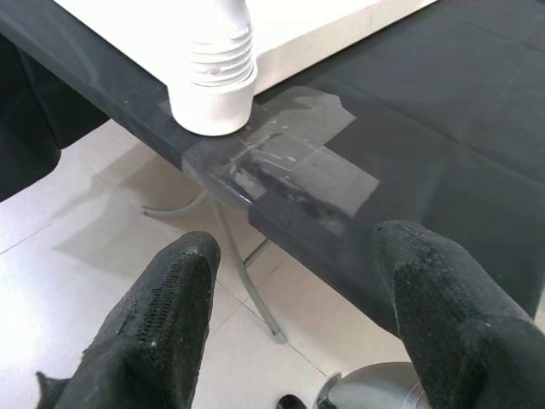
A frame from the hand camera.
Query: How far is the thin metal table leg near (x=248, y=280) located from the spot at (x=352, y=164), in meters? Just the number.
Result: 0.64
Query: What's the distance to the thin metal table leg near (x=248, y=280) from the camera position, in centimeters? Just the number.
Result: 86
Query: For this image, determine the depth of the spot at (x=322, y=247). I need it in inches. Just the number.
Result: 9
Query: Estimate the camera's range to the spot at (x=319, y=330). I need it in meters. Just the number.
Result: 0.89
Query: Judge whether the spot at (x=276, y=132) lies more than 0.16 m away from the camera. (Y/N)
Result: Y
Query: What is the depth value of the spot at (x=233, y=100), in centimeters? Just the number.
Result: 25
